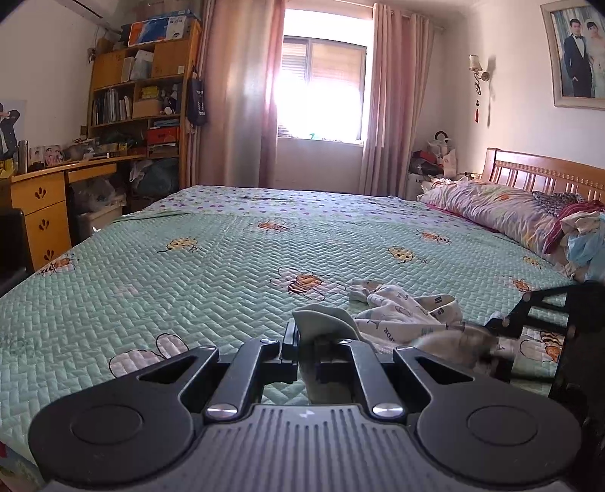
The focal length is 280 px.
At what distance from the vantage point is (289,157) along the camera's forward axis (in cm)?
246.5

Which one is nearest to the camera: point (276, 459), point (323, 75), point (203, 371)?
point (276, 459)

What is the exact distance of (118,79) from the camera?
1638 mm

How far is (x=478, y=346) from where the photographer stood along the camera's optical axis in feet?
0.60

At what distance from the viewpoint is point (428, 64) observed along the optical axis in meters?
2.14

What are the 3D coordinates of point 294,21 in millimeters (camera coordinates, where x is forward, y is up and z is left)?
(2129, 2454, 131)

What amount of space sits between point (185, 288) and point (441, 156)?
2592 millimetres

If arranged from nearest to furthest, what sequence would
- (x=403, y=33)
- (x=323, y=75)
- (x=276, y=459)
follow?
(x=276, y=459) < (x=403, y=33) < (x=323, y=75)

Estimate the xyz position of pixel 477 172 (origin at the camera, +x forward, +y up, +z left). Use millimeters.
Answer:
(2020, 758, -1446)

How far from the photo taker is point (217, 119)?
2143 mm

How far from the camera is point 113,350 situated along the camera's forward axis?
0.29 m

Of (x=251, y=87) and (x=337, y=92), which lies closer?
(x=251, y=87)

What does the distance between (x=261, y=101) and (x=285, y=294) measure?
228.5 cm

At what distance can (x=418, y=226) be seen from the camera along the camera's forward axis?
106.7 cm

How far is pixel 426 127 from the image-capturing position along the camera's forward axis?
2413 mm

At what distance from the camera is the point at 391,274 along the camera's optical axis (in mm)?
606

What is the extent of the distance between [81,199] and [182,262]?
1770mm

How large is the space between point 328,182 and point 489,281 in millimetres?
2139

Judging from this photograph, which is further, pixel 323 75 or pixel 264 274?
pixel 323 75

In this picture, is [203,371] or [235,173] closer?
[203,371]

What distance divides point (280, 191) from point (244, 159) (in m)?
0.90

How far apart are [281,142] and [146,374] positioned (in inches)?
102.48

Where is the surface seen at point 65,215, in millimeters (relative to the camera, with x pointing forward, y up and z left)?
(1076, 241, 1279)
